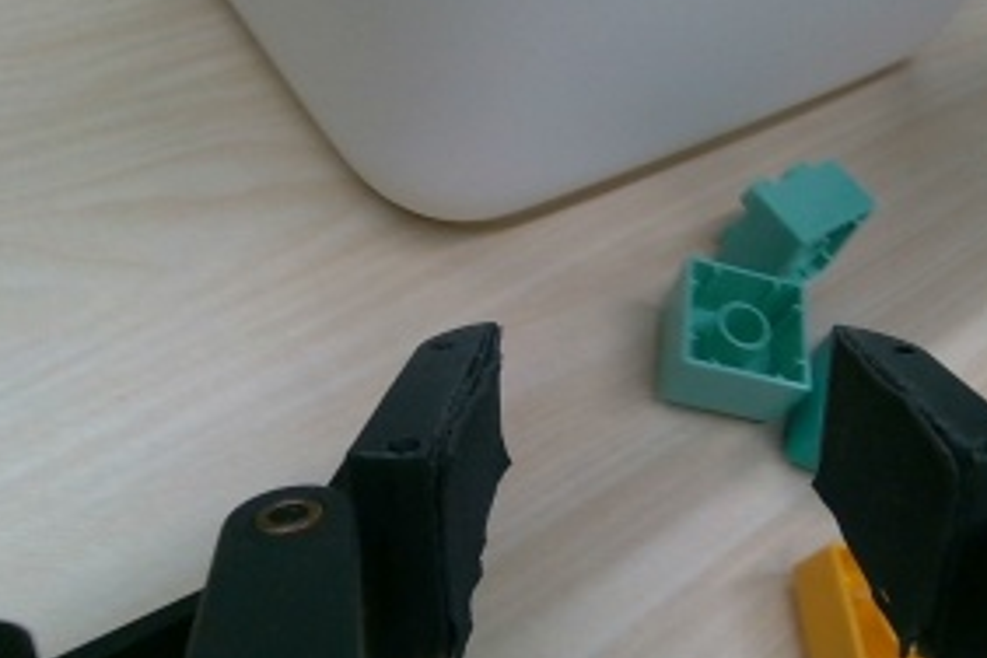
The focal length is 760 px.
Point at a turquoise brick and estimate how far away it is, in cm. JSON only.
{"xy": [733, 337], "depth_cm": 18.1}
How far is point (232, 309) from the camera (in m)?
0.175
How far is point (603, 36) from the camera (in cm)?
15.7
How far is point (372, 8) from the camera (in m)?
0.143
